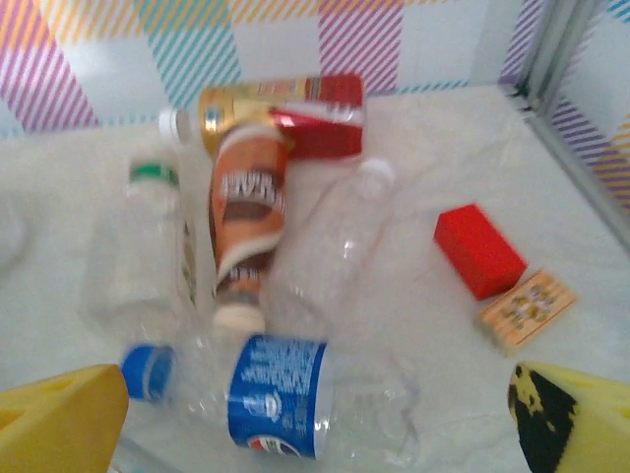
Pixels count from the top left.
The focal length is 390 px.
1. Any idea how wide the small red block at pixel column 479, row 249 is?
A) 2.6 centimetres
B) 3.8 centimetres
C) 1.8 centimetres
B)
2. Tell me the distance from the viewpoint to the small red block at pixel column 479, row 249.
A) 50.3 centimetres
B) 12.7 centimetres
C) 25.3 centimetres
C)
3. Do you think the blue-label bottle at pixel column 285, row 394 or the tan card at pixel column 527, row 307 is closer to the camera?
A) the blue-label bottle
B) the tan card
A)
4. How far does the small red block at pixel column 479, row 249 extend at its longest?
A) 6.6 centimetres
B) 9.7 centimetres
A)
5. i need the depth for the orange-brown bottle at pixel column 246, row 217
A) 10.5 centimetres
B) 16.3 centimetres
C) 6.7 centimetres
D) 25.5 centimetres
D)
